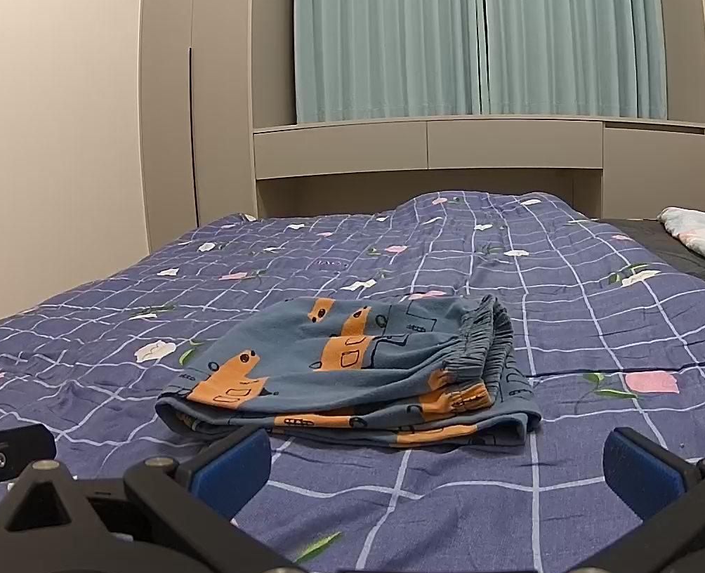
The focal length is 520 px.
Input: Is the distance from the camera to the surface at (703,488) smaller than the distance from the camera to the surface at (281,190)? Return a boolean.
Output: true
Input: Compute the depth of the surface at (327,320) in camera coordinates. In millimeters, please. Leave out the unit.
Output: 404
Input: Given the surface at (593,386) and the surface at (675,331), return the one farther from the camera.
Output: surface at (675,331)
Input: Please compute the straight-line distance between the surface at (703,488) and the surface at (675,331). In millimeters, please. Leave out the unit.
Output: 389
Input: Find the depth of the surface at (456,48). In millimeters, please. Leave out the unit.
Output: 2213
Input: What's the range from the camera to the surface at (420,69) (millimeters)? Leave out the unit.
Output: 2276
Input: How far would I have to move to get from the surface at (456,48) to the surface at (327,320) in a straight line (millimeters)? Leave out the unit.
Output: 2190
